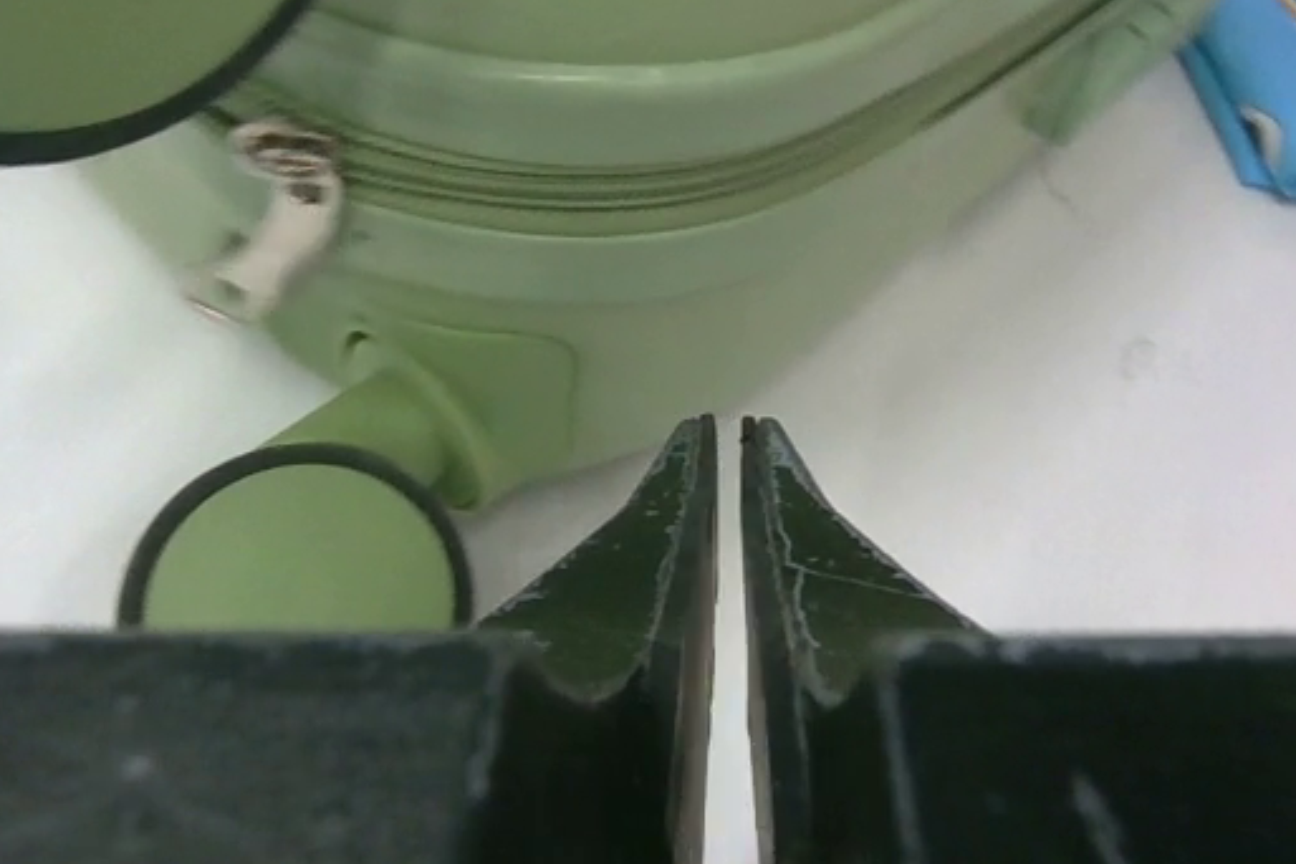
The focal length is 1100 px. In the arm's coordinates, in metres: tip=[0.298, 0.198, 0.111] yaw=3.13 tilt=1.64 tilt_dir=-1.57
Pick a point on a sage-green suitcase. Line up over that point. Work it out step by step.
Sage-green suitcase: pixel (546, 18)
Where the gripper would land: (631, 730)
Offset right in the image ≈ -0.031 m
Offset up in the image ≈ 0.030 m
Image right, in the arm's axes = (cos(yaw), sin(yaw)) = (cos(3.13), sin(3.13)) = (-1.000, 0.012)
Image up, in the arm's axes = (-sin(yaw), cos(yaw)) = (-0.012, -1.000)
Move = offset right · image right + offset up · image up = -0.031 · (-1.000, 0.012) + 0.030 · (-0.012, -1.000) = (0.031, -0.030) m
Goal = tip + move = (0.298, 0.198) + (0.031, -0.030) = (0.329, 0.168) m
Length of the move = √(0.031² + (-0.030)²) = 0.043 m
Lined up to begin with (within 0.02 m)? 0.043 ≥ 0.02, so no
